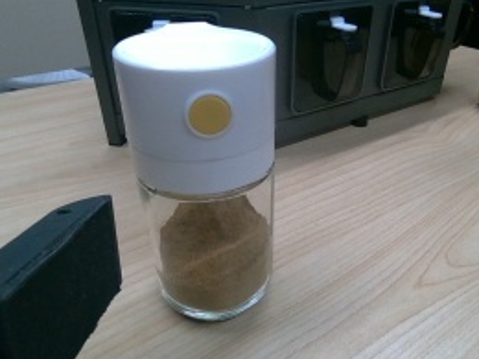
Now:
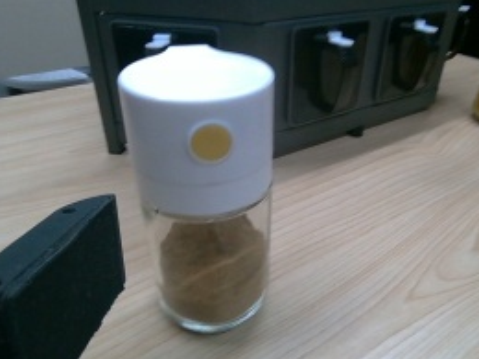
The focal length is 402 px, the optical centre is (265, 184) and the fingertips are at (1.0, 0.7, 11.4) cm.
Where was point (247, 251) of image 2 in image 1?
[250, 236]
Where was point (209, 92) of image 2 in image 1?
[207, 62]
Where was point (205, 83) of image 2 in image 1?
[203, 54]
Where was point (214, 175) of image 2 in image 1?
[213, 151]
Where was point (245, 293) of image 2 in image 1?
[248, 279]
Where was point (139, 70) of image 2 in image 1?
[135, 43]
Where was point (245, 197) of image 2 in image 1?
[247, 175]
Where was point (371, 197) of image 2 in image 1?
[376, 185]
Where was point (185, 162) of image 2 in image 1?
[182, 136]
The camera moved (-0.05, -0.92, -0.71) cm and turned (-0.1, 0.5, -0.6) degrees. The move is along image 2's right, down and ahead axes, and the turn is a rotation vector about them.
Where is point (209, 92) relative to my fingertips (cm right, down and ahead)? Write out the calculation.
Same point in image 1: (207, 62)
Lens distortion: small
Without the rotation = (207, 62) rotated by (0.1, -0.5, 0.6) degrees = (205, 60)
Shift in y = 60 - 92 = -32 px
Pixels from centre = 60 - 184 = -124 px
Depth = (focal length * move down - pixels from centre * move ahead) / shift = (402 * (-0.92) - (-124) * (-0.71)) / (-32) = (-369.84 - 88.04) / (-32) = -457.88 / (-32) = 14.3 cm
Right of the camera = (x - centre x) * depth / focal length = (209 - 265) * 14.3 / 402 = -2.0 cm
Down from the camera = (y - centre y) * depth / focal length = (92 - 184) * 14.3 / 402 = -3.3 cm
Offset = (right, down, depth) - fingertips = (-2.0, -3.3, 14.3) - (1.0, 0.7, 11.4) = (-3.0, -4.0, 2.9) cm
Between the fingers? no
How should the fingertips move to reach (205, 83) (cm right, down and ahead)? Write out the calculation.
Same point in image 1: (203, 54)
Lens distortion: small
Without the rotation = (203, 54) rotated by (0.1, -0.5, 0.6) degrees = (201, 52)
Shift in y = 52 - 83 = -31 px
Pixels from centre = 52 - 184 = -132 px
Depth = (focal length * move down - pixels from centre * move ahead) / shift = (402 * (-0.92) - (-132) * (-0.71)) / (-31) = (-369.84 - 93.72) / (-31) = -463.56 / (-31) = 15.0 cm
Right of the camera = (x - centre x) * depth / focal length = (205 - 265) * 15.0 / 402 = -2.2 cm
Down from the camera = (y - centre y) * depth / focal length = (83 - 184) * 15.0 / 402 = -3.8 cm
Offset = (right, down, depth) - fingertips = (-2.2, -3.8, 15.0) - (1.0, 0.7, 11.4) = (-3.2, -4.5, 3.6) cm
Between the fingers? no
